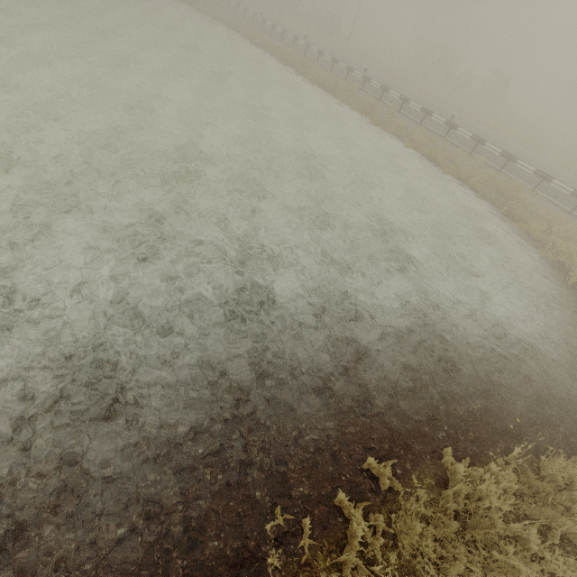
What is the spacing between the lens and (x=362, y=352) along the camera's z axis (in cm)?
612

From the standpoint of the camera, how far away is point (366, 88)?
22078 millimetres

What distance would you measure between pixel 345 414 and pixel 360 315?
244 centimetres

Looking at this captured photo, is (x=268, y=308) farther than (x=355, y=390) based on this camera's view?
Yes

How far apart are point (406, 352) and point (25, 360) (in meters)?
7.01

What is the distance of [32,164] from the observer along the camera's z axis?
805 cm

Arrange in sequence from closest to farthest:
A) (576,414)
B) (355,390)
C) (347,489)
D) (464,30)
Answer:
(347,489)
(355,390)
(576,414)
(464,30)

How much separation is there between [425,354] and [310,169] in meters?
8.78

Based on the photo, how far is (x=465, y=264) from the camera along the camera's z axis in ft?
31.7

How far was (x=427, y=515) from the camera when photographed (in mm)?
4312

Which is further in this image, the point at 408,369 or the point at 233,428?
the point at 408,369

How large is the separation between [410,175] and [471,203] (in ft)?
10.0

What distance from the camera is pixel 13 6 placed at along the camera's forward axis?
1773 centimetres

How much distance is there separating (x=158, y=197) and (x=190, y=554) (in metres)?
7.94

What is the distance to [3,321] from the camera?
4898 mm

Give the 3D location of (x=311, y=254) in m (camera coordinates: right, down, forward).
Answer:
(0.64, -0.94, 8.03)

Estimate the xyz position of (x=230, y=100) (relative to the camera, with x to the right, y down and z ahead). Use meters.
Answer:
(-3.10, -10.02, 15.38)

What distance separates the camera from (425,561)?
354 centimetres

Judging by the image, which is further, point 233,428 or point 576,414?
point 576,414

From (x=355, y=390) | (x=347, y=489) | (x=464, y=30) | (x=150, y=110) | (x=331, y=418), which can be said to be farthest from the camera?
(x=464, y=30)
